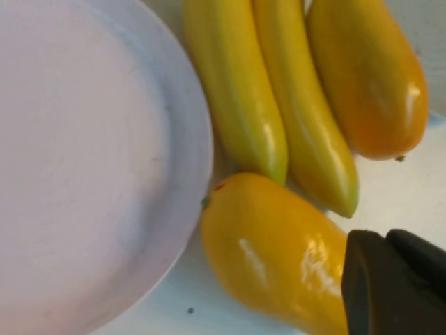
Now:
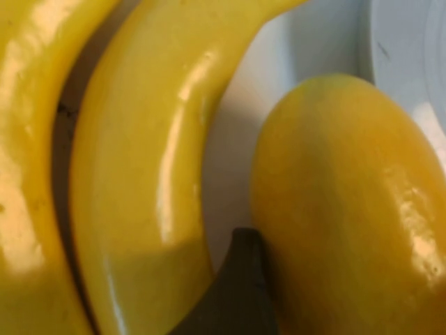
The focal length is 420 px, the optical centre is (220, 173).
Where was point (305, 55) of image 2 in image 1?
out of view
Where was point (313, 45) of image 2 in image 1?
out of view
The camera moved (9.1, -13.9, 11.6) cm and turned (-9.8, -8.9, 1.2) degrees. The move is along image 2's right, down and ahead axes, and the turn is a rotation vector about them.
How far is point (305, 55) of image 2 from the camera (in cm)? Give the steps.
Same point in image 1: out of view, so can't triangulate
Estimated depth ~ 15.0 cm
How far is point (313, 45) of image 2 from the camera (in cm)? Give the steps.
Same point in image 1: out of view, so can't triangulate
Estimated depth ~ 15.0 cm
